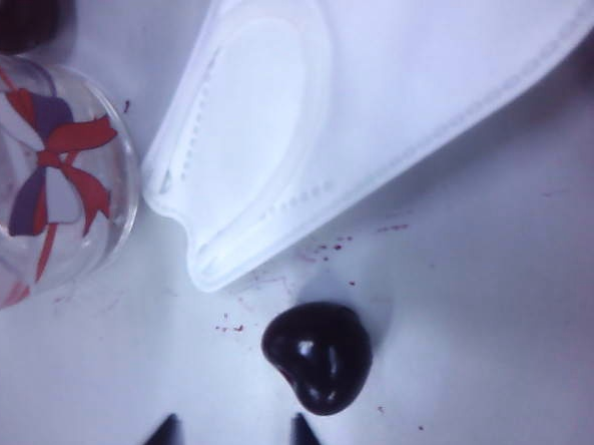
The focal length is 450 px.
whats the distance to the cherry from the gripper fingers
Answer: 3cm away.
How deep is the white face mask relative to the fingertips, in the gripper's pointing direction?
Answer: 4cm ahead.
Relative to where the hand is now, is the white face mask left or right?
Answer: Should be right.
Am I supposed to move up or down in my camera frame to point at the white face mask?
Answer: Up in the wrist-cam view.
